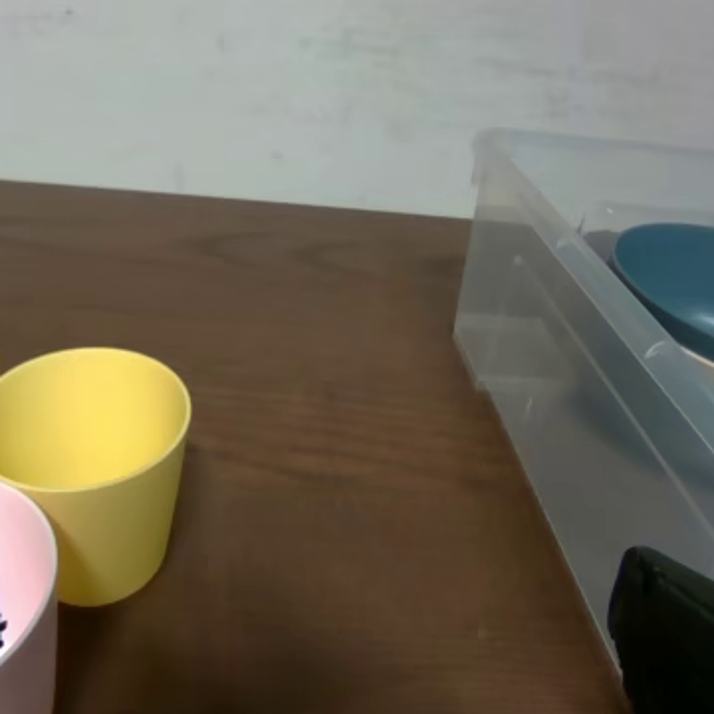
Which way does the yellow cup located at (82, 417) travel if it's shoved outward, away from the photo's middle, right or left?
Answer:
left
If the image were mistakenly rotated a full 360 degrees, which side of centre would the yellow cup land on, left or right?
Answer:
left
